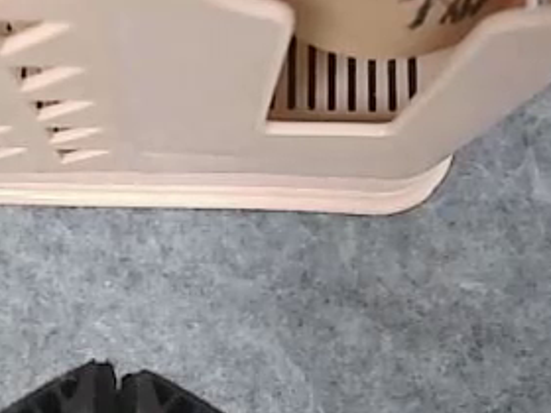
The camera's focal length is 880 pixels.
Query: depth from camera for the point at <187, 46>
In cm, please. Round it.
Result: 12 cm.
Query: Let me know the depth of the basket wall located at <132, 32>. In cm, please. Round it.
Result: 11 cm.
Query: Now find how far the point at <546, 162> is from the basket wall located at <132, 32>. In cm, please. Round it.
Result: 13 cm.
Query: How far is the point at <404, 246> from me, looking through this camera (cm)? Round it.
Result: 21 cm.
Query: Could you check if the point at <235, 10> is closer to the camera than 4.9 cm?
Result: No.
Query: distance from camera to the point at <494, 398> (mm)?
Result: 203 mm.
